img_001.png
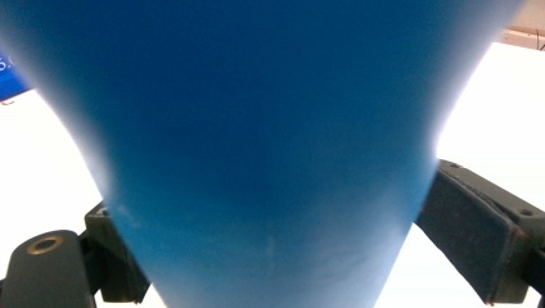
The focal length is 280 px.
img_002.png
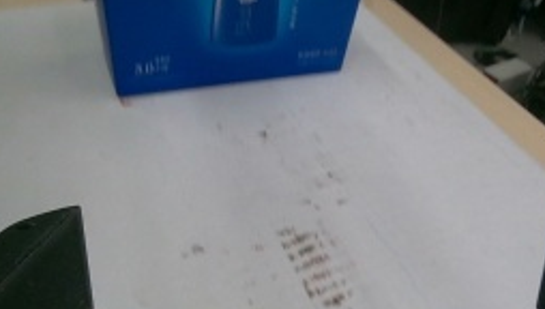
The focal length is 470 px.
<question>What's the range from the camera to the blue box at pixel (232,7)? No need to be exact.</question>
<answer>That's 438 millimeters.</answer>
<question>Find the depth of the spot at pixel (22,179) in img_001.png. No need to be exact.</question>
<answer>Approximately 198 millimeters.</answer>
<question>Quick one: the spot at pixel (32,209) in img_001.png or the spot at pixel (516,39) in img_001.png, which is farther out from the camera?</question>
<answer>The spot at pixel (516,39) in img_001.png, I'd say.</answer>
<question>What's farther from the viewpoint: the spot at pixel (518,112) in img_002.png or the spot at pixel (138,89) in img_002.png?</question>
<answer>The spot at pixel (518,112) in img_002.png is more distant.</answer>
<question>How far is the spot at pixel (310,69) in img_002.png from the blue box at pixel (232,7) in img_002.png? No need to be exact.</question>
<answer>Just about 120 millimeters.</answer>
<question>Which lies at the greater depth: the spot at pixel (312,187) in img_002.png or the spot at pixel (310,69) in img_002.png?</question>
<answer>The spot at pixel (310,69) in img_002.png.</answer>
